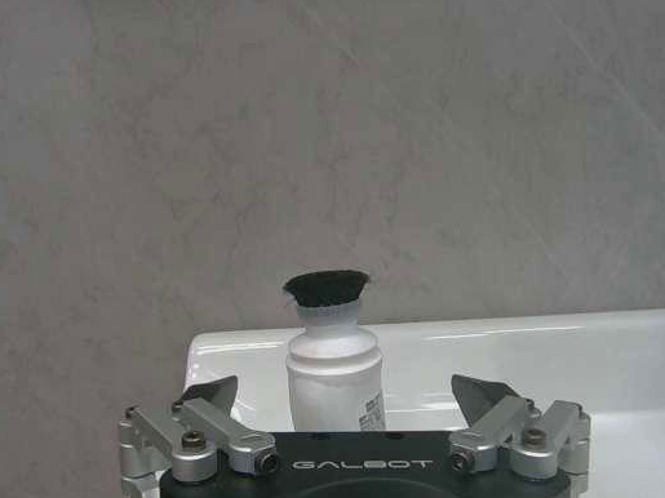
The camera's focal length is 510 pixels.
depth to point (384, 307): 14.3 in.
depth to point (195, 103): 13.2 in.
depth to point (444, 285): 14.1 in.
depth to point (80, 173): 13.5 in.
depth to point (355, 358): 7.4 in.
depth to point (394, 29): 12.8 in.
